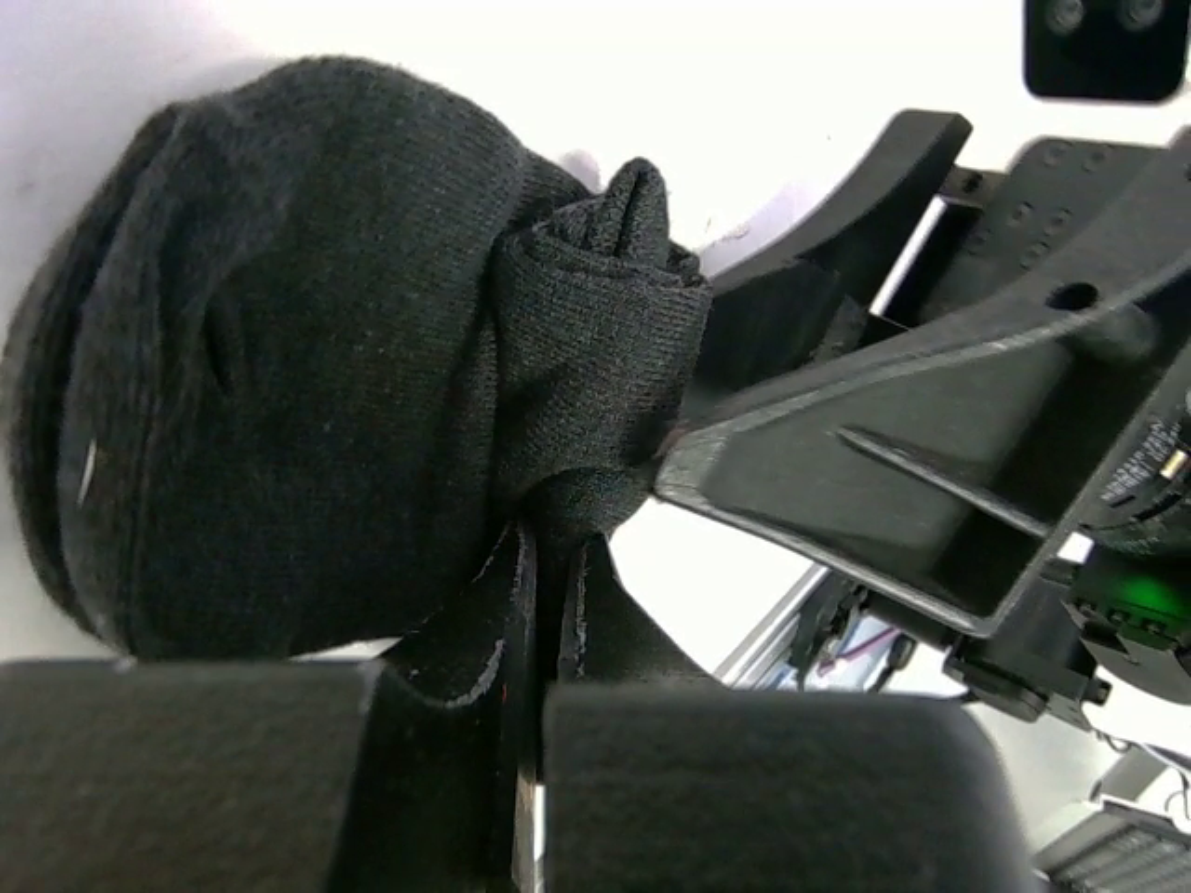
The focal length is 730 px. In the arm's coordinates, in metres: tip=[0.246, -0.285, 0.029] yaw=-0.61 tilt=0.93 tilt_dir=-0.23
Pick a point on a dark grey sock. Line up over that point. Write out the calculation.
Dark grey sock: pixel (337, 333)
Going straight down, the gripper lands at: (505, 506)
Error right in the picture ≈ -0.030 m
Error up in the picture ≈ 0.050 m
Picture right, in the arm's axes = (cos(yaw), sin(yaw)) = (cos(-0.61), sin(-0.61)) = (0.820, -0.573)
Picture up, in the arm's axes = (-sin(yaw), cos(yaw)) = (0.573, 0.820)
Move = error right * picture right + error up * picture up = -0.030 * (0.820, -0.573) + 0.050 * (0.573, 0.820) = (0.004, 0.058) m
Target = tip + move = (0.246, -0.285) + (0.004, 0.058) = (0.250, -0.227) m
Distance to move = sqrt(0.004^2 + 0.058^2) = 0.058 m
Lined up before the move (within 0.02 m)? 0.058 >= 0.02, so no
